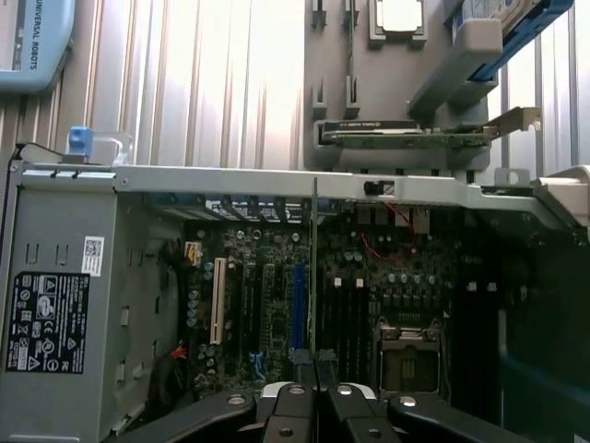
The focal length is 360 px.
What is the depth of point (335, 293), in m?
0.375
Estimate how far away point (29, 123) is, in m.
0.410
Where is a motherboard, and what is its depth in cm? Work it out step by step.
Pixel: (388, 258)
Edges: (186, 303), (449, 298)
Size in pixels = sqrt((449 - 186)^2 + (303 - 298)^2) = 263 px
Actual size ≈ 27.2 cm
Distance = focal length * actual size / size in pixels = 360 * 27.2 / 263 = 37.2 cm
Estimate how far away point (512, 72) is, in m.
0.421
